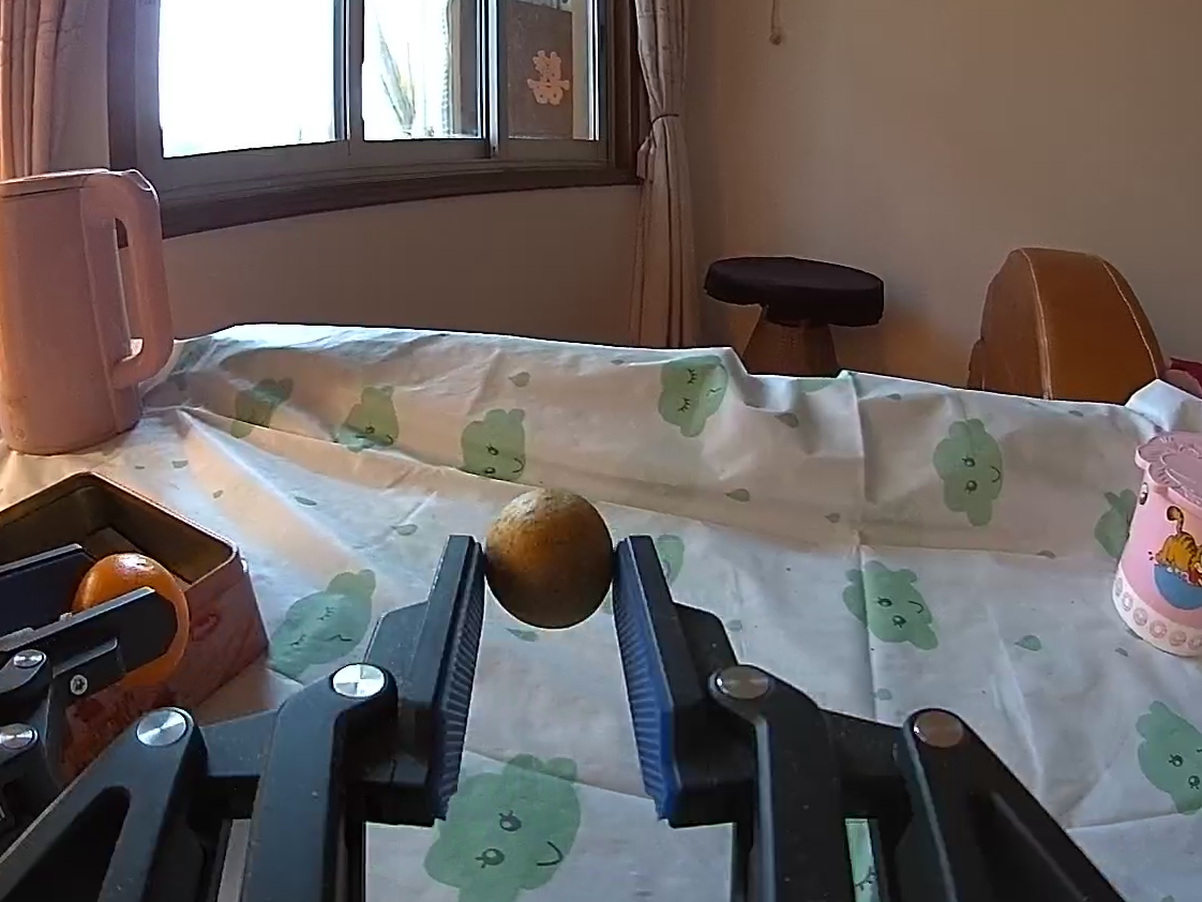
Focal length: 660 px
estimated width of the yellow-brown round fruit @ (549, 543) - 0.02 m
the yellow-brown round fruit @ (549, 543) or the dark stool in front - The yellow-brown round fruit
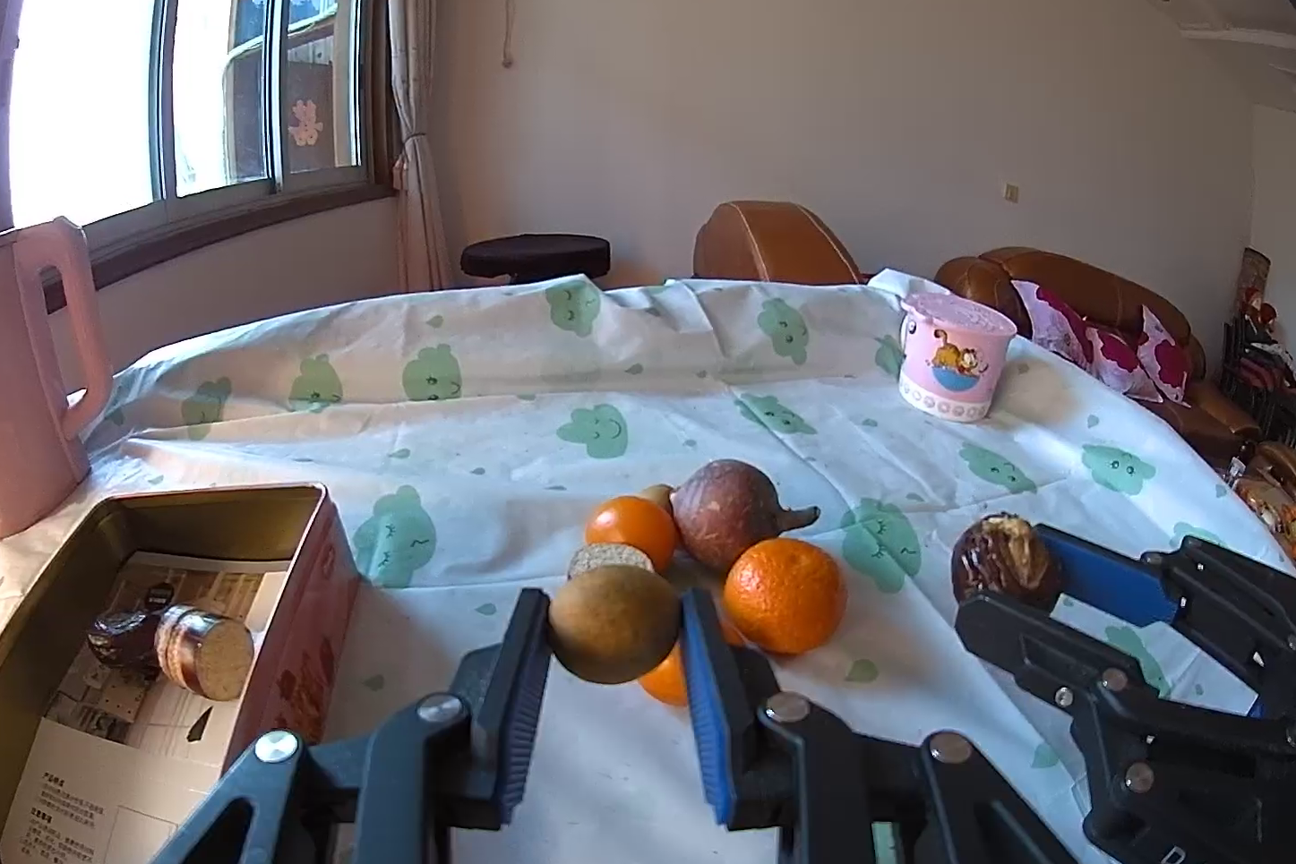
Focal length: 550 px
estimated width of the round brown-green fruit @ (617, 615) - 0.03 m
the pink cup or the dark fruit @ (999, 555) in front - The dark fruit
